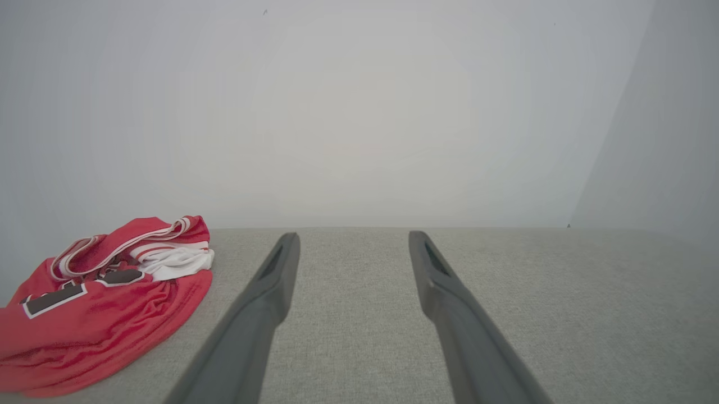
(1) Estimate the distance that separates the garment at x=95, y=314 and the spot at x=249, y=72.
Options: 20.2 centimetres | 42.3 centimetres
Solution: 42.3 centimetres
(2) please estimate depth for the garment at x=95, y=314
Options: 72.2 centimetres | 40.9 centimetres | 23.2 centimetres
Solution: 23.2 centimetres
(3) So how far away from us is the spot at x=230, y=376 in this picture?
Options: 2.7 centimetres | 5.6 centimetres | 1.3 centimetres | 0.6 centimetres
Solution: 5.6 centimetres
(4) From where this photo was taken, how far away is the spot at x=404, y=312?
Options: 12.0 centimetres | 28.4 centimetres | 7.8 centimetres | 18.4 centimetres
Solution: 28.4 centimetres
(5) Estimate how far from the lens the spot at x=249, y=72 is.
Options: 32.2 centimetres | 49.8 centimetres | 20.8 centimetres
Solution: 49.8 centimetres
